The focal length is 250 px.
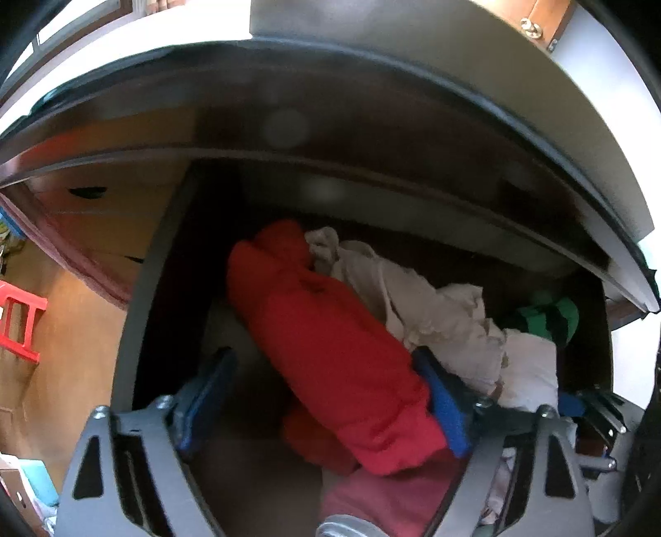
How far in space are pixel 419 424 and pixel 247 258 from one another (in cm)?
10.7

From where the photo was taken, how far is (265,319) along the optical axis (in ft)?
0.35

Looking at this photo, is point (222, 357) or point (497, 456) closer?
point (497, 456)

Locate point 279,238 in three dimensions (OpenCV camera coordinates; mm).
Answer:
(-24, -23, 133)

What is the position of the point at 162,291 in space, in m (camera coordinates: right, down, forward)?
(-0.071, 0.004, 0.096)

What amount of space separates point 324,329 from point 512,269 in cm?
21.1

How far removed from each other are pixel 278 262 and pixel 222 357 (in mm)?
52

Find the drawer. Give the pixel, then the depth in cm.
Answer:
[136, 314], 8.3 cm

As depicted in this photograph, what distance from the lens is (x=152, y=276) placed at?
91 millimetres

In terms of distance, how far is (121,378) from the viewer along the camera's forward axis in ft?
0.24

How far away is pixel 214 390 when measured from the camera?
0.08m

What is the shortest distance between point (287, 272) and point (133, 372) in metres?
0.08

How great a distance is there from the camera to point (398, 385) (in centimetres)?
8.8

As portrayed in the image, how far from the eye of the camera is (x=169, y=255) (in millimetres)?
97

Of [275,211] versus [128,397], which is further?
[275,211]

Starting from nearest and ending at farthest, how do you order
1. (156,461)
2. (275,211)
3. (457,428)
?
(156,461) < (457,428) < (275,211)

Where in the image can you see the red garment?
[331, 351]

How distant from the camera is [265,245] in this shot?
0.430 ft

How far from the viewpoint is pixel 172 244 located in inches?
3.87
